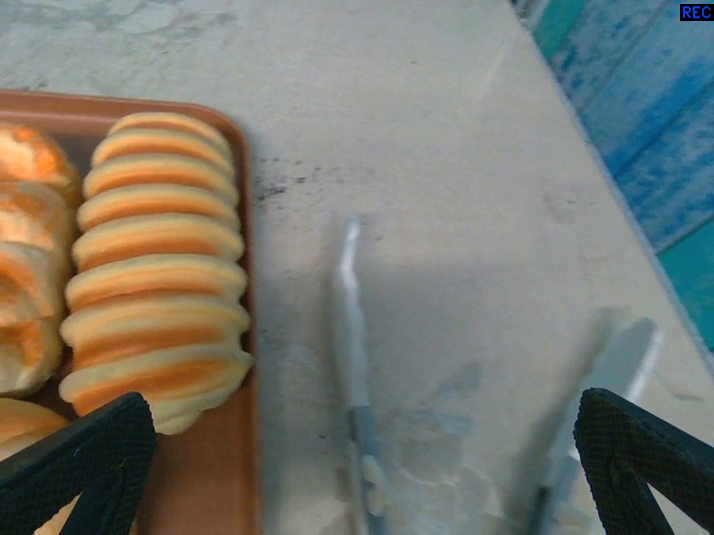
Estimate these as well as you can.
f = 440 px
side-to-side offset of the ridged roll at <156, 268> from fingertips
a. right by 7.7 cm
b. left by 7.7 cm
b
